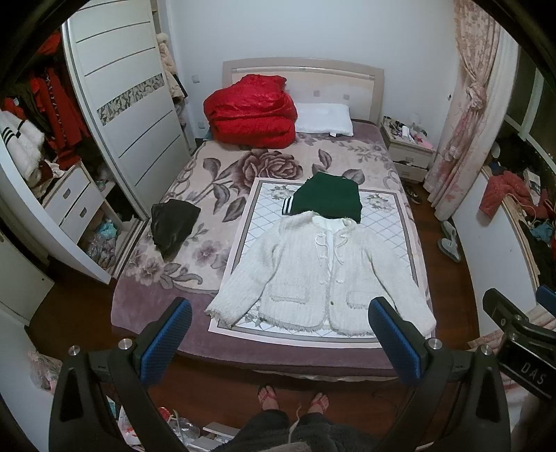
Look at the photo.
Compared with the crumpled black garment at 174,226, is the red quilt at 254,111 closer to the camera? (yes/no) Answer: no
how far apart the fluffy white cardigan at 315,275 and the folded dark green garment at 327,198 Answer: 401 mm
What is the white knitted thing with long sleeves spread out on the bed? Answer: A cardigan
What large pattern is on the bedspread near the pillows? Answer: Large flowers and leaves
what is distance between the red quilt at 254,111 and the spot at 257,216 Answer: 791 mm
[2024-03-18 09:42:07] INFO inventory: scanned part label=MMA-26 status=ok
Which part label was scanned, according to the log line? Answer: MMA-26
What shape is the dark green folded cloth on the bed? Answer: It is roughly rectangular.
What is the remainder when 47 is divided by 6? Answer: 5
